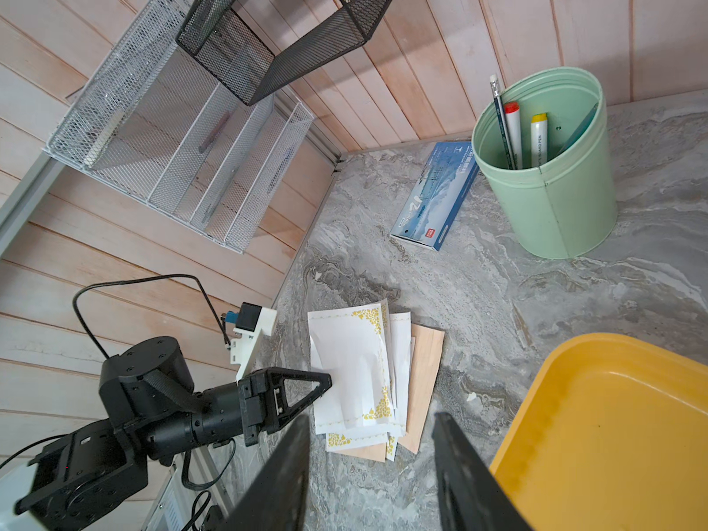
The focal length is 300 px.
**Question:** What is the remaining forward travel for the fingers to reach the shallow mustard-yellow plastic storage box near column 644, row 441 in mm? Digits only.
**Answer:** 95

**Question:** I need to center on the shallow mustard-yellow plastic storage box near column 644, row 441. Shift left or right?
**Answer:** right

